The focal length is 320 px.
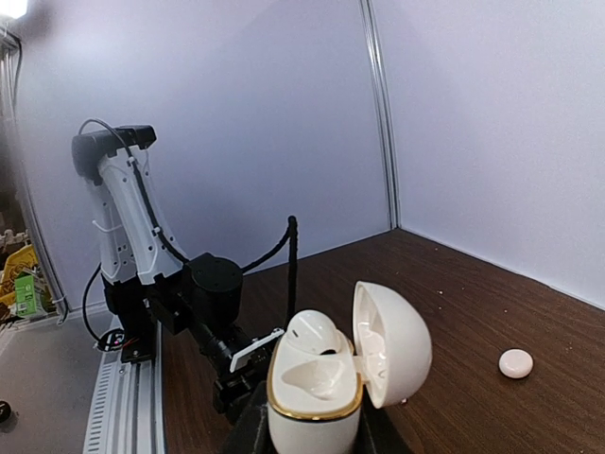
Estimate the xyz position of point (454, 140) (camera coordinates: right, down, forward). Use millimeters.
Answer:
(352, -202, 695)

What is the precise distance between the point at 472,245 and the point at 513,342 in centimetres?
36.1

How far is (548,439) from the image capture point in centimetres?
23.0

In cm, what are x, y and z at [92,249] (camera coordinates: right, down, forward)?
(-53.6, 6.0, 67.6)

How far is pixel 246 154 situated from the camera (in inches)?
31.10

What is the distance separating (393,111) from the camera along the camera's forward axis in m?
0.883

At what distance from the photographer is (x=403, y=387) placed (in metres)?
0.063

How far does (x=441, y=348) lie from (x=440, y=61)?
62.7 cm

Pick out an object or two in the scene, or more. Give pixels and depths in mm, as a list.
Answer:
- charging case [326,364]: 78 mm

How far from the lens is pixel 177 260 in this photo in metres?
0.389

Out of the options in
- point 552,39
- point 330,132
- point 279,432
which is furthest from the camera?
point 330,132

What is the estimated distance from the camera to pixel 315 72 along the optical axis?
810 mm

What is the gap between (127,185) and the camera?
1.174ft

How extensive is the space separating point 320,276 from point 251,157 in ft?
1.127

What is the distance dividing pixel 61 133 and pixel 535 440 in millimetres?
1019

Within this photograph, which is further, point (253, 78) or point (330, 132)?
point (330, 132)

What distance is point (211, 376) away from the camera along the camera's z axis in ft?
1.455

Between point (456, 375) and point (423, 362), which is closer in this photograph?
point (423, 362)
